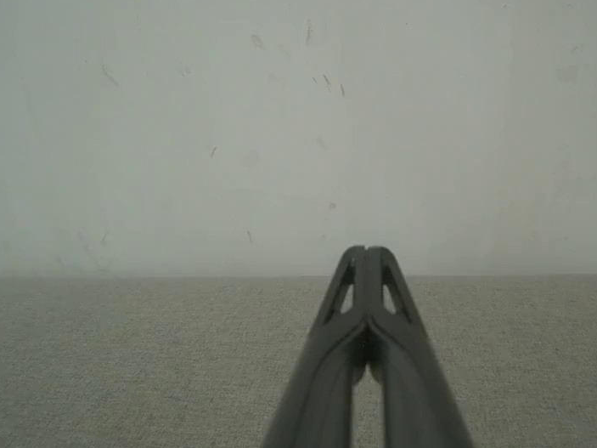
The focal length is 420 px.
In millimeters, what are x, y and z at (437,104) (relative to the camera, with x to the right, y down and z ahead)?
(165, -143, 475)

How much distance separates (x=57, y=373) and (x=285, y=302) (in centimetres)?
19.3

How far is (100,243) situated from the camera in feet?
2.259

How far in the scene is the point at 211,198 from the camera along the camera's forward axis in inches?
23.96

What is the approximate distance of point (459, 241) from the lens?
0.550 m

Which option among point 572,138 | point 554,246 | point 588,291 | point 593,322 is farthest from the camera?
point 554,246

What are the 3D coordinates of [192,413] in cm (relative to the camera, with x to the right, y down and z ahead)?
(-7.1, 12.9, 30.4)

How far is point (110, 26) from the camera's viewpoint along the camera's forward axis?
0.530 m

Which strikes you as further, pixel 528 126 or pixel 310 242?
pixel 310 242

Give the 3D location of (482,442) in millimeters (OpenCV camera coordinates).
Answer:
(112, 135, 245)

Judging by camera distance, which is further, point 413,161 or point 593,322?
point 413,161

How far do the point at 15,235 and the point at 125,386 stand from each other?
498mm

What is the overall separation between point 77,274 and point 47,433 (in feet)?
1.508

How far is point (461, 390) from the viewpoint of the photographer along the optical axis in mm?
284

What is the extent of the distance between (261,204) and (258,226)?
0.035 meters

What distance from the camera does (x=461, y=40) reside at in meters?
0.437

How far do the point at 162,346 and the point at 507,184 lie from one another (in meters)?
0.426

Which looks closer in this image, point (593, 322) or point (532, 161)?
point (593, 322)

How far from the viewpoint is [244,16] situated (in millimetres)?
486

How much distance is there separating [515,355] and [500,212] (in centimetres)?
25.9

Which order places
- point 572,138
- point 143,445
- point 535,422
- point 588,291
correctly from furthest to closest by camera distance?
point 572,138
point 588,291
point 143,445
point 535,422

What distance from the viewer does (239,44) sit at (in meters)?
0.501

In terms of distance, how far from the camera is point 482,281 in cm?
43.2
